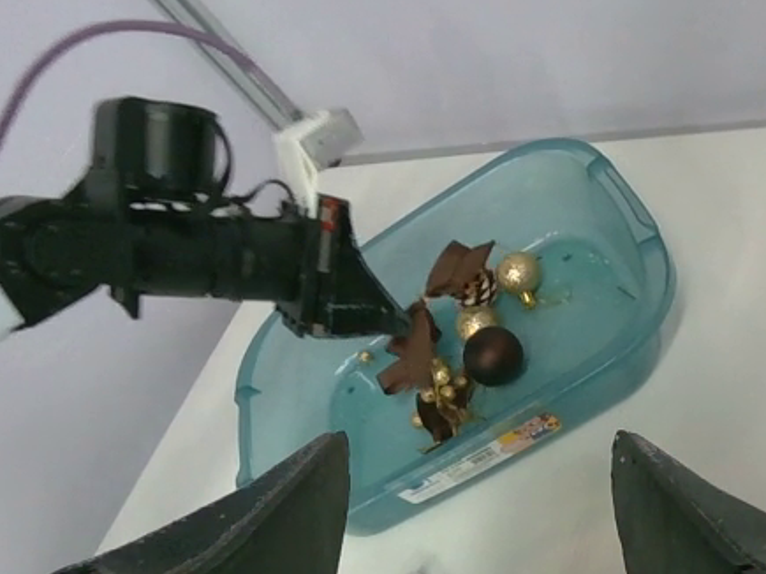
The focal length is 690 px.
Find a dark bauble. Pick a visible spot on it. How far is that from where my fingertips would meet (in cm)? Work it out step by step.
Where the fingertips would meet: at (477, 448), depth ≈ 14.9 cm
Dark bauble: at (493, 349), depth ≈ 53.2 cm
Ahead = object depth - fingertip depth = 53.2 - 14.9 = 38.3 cm
Right of the fingertips ≈ 0.9 cm
Down from the fingertips ≈ -3.3 cm
Straight-line distance = √(ahead² + right² + down²) = √(38.3² + 0.9² + (-3.3)²) = 38.5 cm
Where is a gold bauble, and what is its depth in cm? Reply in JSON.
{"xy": [478, 317], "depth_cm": 56.9}
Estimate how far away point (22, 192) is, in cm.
67.2
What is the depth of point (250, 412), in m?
0.59
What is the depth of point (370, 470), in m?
0.58
